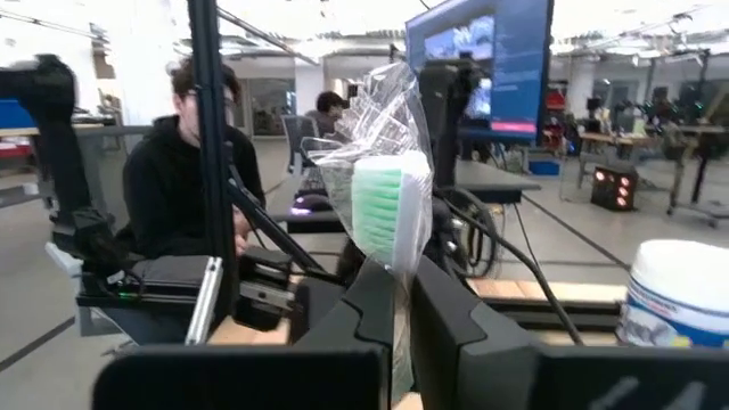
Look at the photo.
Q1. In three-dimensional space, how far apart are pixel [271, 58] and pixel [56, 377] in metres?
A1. 4.18 meters

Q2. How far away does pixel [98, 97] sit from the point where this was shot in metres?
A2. 4.17 meters

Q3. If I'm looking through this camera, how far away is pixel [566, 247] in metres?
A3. 3.36 meters

